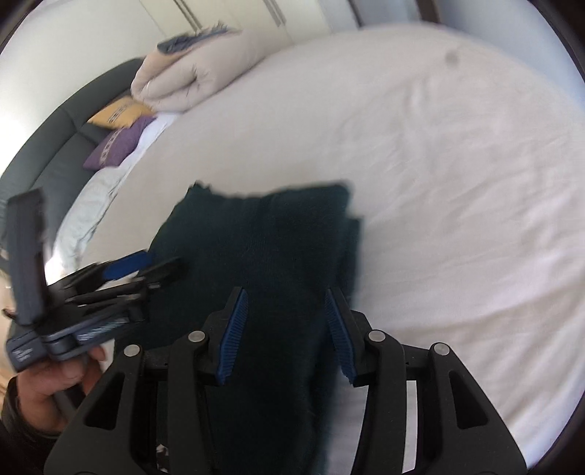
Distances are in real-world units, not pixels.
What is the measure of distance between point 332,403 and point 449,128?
36.6 centimetres

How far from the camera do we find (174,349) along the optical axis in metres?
0.066

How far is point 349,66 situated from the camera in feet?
1.688

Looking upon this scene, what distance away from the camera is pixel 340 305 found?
0.319 feet

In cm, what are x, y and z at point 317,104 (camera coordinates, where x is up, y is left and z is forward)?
(27.1, -6.4, 41.6)

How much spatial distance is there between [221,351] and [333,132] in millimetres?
346

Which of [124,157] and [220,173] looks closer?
[220,173]

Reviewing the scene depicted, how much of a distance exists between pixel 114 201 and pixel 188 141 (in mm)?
405

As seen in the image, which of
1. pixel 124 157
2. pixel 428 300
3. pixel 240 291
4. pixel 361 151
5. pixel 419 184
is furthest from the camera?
pixel 124 157

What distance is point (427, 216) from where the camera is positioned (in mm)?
193

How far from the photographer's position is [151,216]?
427 mm

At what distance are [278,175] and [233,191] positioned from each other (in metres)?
0.076

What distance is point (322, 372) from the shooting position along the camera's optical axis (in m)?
0.139

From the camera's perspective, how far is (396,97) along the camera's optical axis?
12.98 inches

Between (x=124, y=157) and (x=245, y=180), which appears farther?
(x=124, y=157)

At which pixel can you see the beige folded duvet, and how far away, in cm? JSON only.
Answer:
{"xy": [190, 84], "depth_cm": 82.1}

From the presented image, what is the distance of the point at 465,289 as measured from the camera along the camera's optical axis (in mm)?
140

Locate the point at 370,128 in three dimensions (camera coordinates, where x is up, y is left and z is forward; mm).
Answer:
(162, -128, 305)
